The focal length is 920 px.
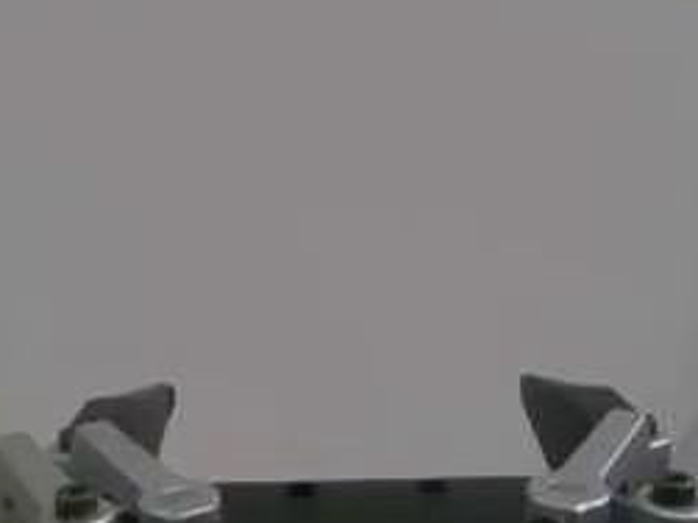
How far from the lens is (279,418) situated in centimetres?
61.9

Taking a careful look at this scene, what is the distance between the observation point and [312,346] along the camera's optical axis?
2.030 feet

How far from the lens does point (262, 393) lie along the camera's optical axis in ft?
2.032

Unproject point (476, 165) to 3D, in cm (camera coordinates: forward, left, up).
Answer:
(61.1, -8.5, 6.4)

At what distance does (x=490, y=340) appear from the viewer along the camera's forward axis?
2.025ft

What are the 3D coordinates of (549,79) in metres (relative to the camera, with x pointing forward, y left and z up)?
(0.609, -0.133, 0.121)

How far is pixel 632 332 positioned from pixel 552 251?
7.5 cm

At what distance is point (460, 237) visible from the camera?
2.013 feet

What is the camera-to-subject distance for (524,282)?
2.020ft

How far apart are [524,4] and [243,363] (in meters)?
0.304

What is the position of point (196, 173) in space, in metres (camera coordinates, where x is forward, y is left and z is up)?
(0.618, 0.103, 0.059)

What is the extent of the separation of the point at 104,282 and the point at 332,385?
0.169 metres

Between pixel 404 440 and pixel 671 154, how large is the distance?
260 millimetres

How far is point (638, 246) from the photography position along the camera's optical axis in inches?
24.22

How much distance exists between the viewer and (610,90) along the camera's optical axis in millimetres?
610

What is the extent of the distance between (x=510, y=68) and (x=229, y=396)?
0.287 meters

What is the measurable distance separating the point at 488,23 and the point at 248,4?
0.524 ft

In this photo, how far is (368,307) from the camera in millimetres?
616
